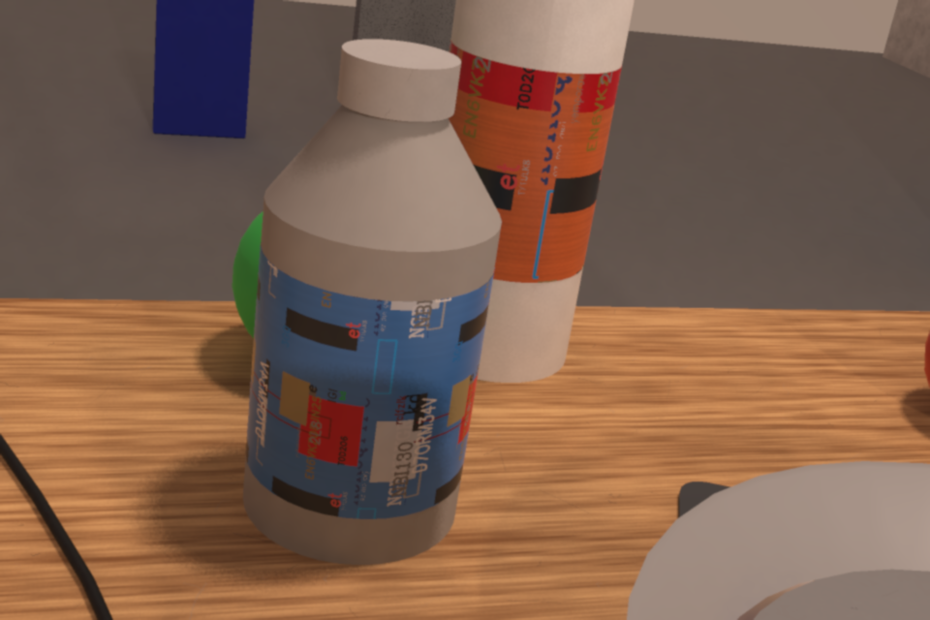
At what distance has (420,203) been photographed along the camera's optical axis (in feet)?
0.948

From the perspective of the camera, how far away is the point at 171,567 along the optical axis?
1.021 feet

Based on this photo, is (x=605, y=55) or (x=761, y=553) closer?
(x=761, y=553)

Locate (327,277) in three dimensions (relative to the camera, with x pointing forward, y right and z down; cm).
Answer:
(29.0, -3.4, -0.8)

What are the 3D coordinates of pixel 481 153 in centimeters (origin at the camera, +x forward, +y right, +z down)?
(40.1, 0.6, -5.3)

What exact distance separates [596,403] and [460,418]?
0.382ft

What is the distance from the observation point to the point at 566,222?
16.25 inches

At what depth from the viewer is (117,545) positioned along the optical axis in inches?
12.44

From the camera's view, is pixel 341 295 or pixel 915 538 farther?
pixel 915 538

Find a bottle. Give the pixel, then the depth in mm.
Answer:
(370, 318), 292 mm

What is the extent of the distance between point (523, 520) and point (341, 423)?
0.077 metres

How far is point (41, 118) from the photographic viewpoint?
2.768 m

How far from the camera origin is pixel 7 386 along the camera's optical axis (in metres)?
0.383

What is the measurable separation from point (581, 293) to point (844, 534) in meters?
1.918

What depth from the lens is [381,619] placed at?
0.996ft

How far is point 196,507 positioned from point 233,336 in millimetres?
110

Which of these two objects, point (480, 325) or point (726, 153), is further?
point (726, 153)

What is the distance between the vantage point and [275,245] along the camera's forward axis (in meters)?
0.298
